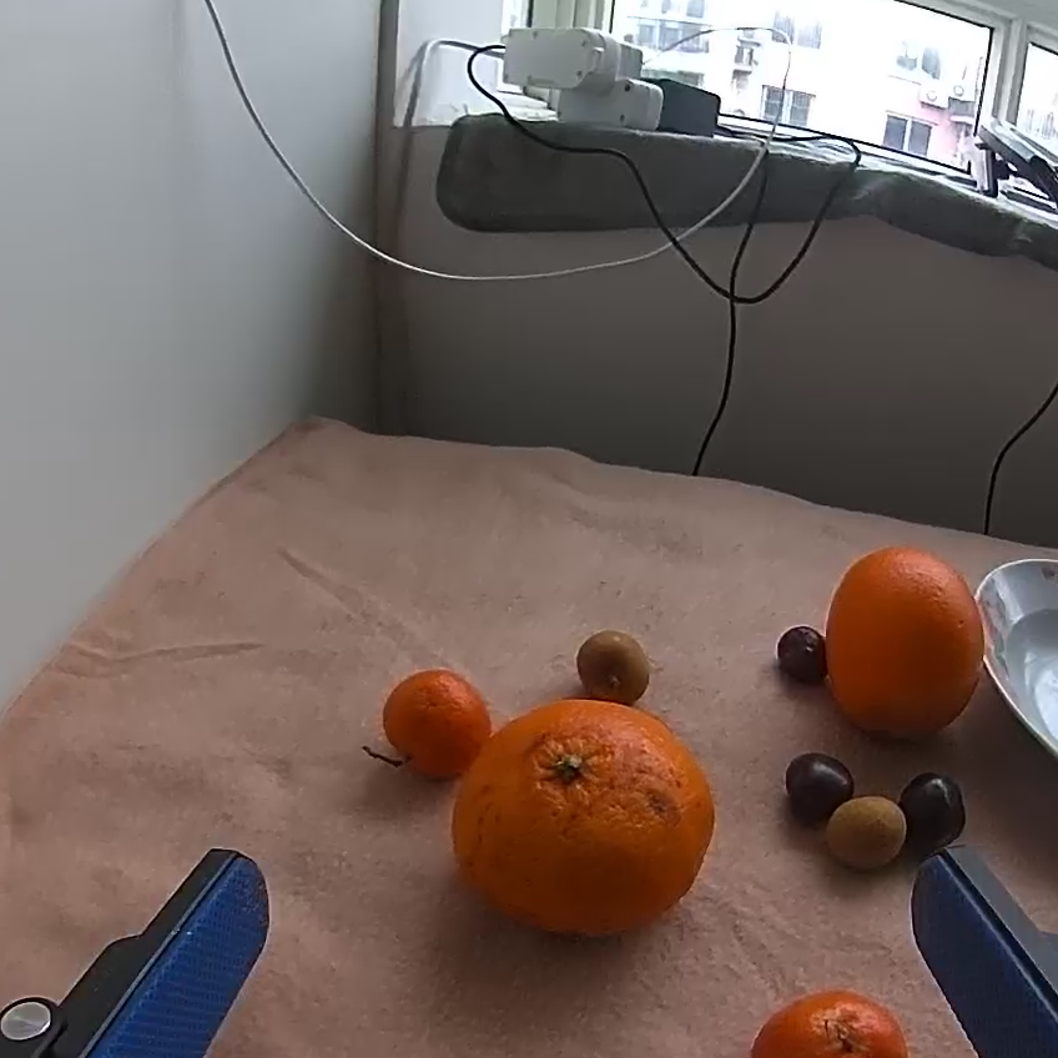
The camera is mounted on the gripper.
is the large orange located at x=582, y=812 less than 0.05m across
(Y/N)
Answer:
N
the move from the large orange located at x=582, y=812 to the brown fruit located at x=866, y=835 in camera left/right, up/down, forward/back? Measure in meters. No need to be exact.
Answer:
0.09m right, 0.02m down, 0.04m forward
